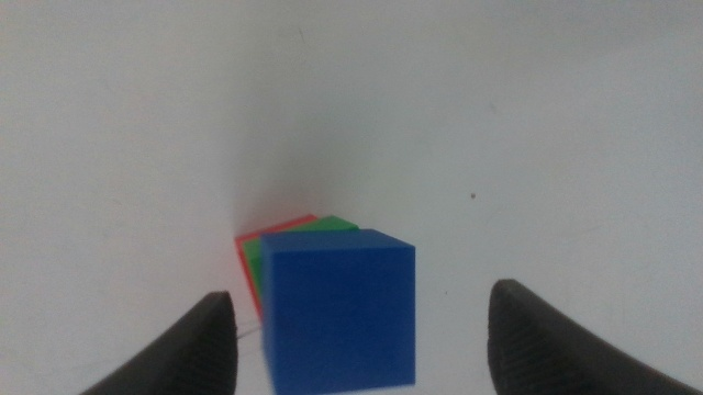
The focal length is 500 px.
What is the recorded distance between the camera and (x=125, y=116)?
0.916 feet

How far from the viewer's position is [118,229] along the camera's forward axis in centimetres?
28.0

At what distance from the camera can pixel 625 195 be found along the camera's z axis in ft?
1.18

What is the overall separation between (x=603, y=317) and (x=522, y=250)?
8.3cm

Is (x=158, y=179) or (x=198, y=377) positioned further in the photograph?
(x=158, y=179)

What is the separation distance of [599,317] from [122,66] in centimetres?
35.2

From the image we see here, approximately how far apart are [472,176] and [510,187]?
2.8 cm

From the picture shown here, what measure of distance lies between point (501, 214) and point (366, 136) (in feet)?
0.35

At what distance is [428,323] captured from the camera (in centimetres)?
32.8

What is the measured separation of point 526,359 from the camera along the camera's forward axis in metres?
0.10

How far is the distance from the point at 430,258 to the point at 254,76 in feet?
0.52

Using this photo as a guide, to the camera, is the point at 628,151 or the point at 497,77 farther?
the point at 628,151

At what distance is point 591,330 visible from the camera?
14.05 inches

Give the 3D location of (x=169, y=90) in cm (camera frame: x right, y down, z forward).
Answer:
(-10.7, -6.3, 28.4)

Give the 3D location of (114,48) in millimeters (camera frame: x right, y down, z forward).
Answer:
(-134, -84, 277)

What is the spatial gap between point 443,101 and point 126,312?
230 mm

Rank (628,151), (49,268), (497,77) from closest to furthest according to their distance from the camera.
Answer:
1. (49,268)
2. (497,77)
3. (628,151)

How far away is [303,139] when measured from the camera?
304 millimetres

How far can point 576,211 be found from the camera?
13.80 inches

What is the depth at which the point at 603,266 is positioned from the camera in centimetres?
35.7

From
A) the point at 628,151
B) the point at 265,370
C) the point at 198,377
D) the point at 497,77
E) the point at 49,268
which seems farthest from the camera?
the point at 628,151

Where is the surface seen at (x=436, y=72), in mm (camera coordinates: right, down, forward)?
(52, -82, 322)
